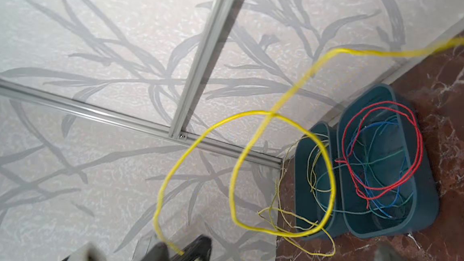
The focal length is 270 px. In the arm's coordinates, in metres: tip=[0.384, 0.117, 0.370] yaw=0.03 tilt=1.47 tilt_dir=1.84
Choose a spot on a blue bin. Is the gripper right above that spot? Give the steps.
Blue bin: at (413, 215)
Going straight down, the gripper lands: right of the picture
Offset right in the picture ≈ -0.156 m
Offset up in the picture ≈ 0.146 m
Picture right, in the arm's axes = (cos(yaw), sin(yaw)) = (cos(0.03), sin(0.03)) = (1.000, 0.030)
Picture up, in the arm's axes = (-sin(yaw), cos(yaw)) = (-0.030, 1.000)
Move = offset right × picture right + offset up × picture up = -0.156 × (1.000, 0.030) + 0.146 × (-0.030, 1.000) = (-0.160, 0.141) m
Goal = tip + move = (0.384, 0.117) + (-0.160, 0.141) = (0.224, 0.258) m
Length of the move = √((-0.160)² + 0.141²) = 0.213 m
Lined up (within 0.02 m)? 0.213 ≥ 0.02, so no
